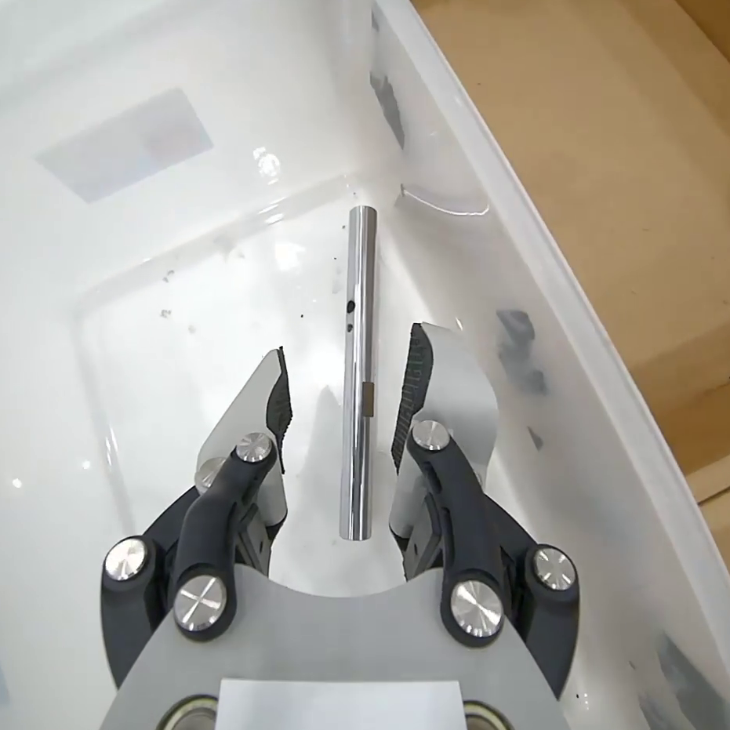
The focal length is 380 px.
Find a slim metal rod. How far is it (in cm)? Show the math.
Position in the image: (360, 386)
Edges: (354, 539), (364, 205)
Size in pixels = sqrt((364 - 354)^2 + (539 - 205)^2) = 334 px
Actual size ≈ 15.2 cm
Depth = focal length * actual size / size in pixels = 380 * 15.2 / 334 = 17.3 cm
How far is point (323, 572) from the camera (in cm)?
16.8
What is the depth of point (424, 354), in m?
0.101
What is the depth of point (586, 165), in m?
0.187
